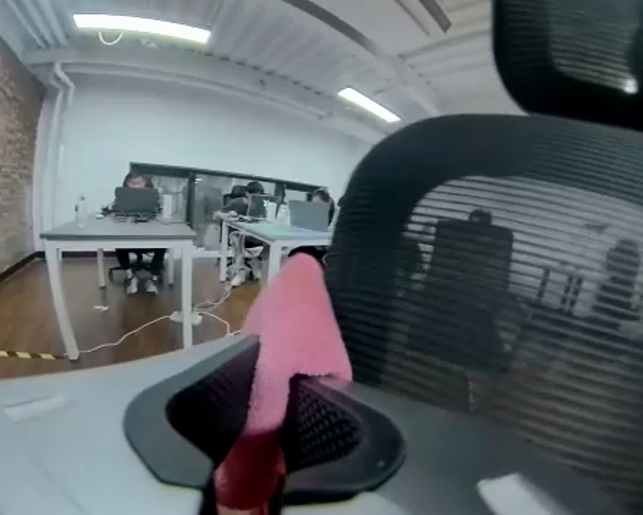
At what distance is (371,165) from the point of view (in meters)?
0.124

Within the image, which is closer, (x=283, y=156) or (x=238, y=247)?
(x=238, y=247)

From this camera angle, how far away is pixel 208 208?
2872mm

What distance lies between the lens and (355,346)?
10.5 cm

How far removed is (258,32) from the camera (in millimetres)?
1580

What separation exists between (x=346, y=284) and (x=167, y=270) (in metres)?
2.449

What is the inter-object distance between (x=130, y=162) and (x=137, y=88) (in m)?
1.017

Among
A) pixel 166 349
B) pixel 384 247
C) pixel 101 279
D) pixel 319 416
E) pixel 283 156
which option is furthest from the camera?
pixel 283 156

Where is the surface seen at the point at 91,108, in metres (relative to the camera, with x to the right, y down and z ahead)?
(-2.733, -1.805, 1.329)

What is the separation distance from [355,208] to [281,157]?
3.609m

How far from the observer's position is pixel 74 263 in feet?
5.292

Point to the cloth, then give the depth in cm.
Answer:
(291, 332), 10.1 cm

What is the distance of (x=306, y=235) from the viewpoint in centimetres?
148.6

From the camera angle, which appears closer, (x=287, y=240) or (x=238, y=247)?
(x=287, y=240)

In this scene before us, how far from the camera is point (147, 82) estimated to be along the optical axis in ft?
5.501

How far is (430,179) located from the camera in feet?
0.347

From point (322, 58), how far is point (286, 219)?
7.283 ft

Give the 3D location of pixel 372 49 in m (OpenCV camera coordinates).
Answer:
(0.677, -2.172, 1.762)
